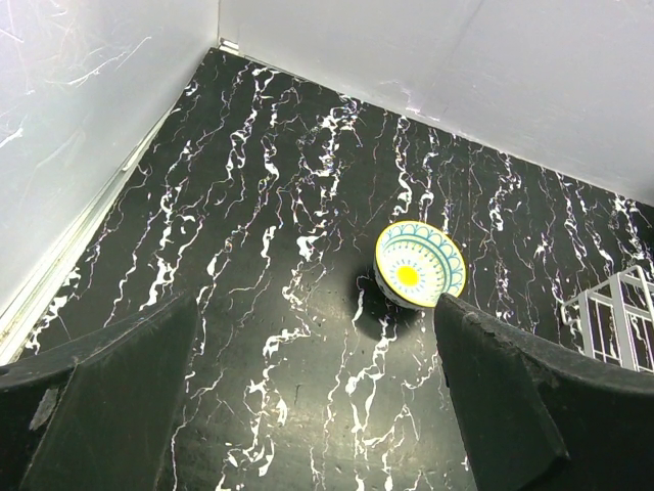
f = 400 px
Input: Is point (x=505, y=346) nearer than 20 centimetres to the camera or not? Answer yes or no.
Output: yes
